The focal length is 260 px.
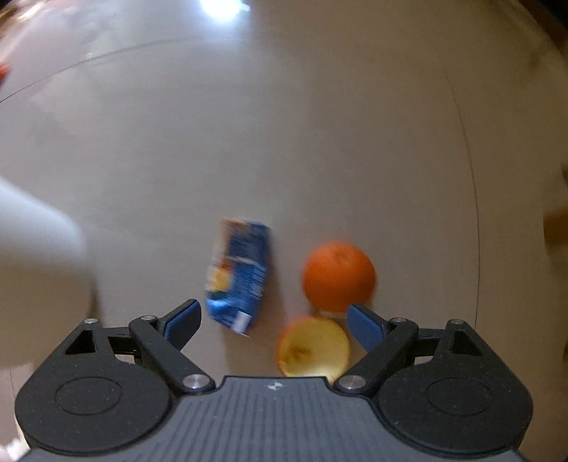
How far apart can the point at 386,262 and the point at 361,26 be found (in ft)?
1.506

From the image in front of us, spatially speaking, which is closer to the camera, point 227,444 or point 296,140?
point 227,444

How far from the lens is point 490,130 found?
0.335 metres

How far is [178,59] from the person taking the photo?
35.2 centimetres

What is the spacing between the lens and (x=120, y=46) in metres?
0.371

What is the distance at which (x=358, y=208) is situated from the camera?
0.299m

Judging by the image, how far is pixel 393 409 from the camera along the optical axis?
0.044 m

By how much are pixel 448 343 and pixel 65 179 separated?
46.9cm

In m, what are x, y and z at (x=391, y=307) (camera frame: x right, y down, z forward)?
(0.134, 0.080, 0.277)

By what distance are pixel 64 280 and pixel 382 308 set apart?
407 mm

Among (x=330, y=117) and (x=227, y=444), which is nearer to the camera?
(x=227, y=444)

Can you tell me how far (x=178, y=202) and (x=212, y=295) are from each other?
0.127 meters

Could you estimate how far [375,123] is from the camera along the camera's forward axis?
0.324m

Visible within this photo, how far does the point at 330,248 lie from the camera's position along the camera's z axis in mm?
245

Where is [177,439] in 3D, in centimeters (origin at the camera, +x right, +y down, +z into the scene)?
(-1.8, 3.8, 3.6)

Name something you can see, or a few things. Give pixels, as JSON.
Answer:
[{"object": "crushed blue carton", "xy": [239, 273]}]

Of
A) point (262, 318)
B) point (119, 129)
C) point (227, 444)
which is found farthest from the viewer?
point (119, 129)

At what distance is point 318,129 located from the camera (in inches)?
12.60
